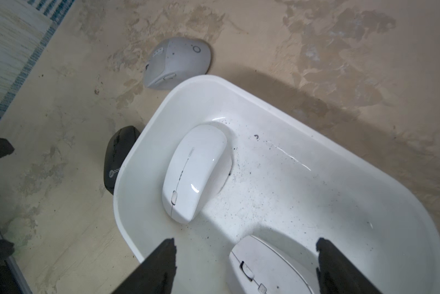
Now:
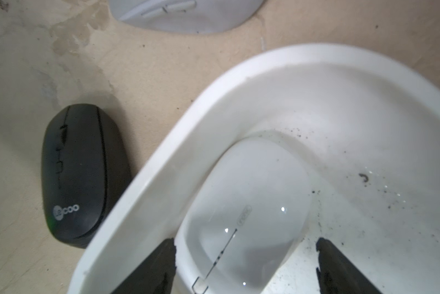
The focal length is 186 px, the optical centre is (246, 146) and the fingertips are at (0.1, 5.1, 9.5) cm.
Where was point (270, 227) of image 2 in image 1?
[202, 155]
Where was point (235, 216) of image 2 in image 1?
[187, 153]
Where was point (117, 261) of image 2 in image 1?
[133, 181]
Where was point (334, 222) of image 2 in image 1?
[245, 162]
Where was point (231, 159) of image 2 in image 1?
[191, 134]
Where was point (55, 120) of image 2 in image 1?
[113, 136]
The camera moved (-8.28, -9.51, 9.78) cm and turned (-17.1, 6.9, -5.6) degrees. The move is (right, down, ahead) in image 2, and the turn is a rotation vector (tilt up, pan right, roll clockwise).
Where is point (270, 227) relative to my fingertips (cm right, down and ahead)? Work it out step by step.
Same point in image 1: (202, 155)
Lens distortion: small
Without the rotation = (202, 155) rotated by (17.1, -6.9, 5.6) degrees = (177, 92)
Disparity in y = 92 − 227 = -135 px
Pixels from centre = 92 − 146 = -54 px
Depth = (focal length × move down − pixels from centre × move ahead) / disparity = (186 × (-9.51) − (-54) × 9.78) / (-135) = (-1768.86 − (-528.12)) / (-135) = -1240.74 / (-135) = 9.2 cm
Right of the camera ≈ 1.2 cm
Down from the camera ≈ 3.7 cm
Offset = (right, down, depth) − fingertips = (1.2, 3.7, 9.2) − (0.1, 5.1, 9.5) = (1.1, -1.4, -0.3) cm
Between the fingers? maybe
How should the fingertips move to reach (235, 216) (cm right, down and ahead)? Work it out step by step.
Same point in image 1: (187, 153)
Lens distortion: small
Without the rotation = (187, 153) rotated by (17.1, -6.9, 5.6) degrees = (161, 88)
Disparity in y = 88 − 216 = -128 px
Pixels from centre = 88 − 146 = -58 px
Depth = (focal length × move down − pixels from centre × move ahead) / disparity = (186 × (-9.51) − (-58) × 9.78) / (-128) = (-1768.86 − (-567.24)) / (-128) = -1201.62 / (-128) = 9.4 cm
Right of the camera ≈ -0.5 cm
Down from the camera ≈ 3.3 cm
Offset = (right, down, depth) − fingertips = (-0.5, 3.3, 9.4) − (0.1, 5.1, 9.5) = (-0.6, -1.8, -0.1) cm
Between the fingers? maybe
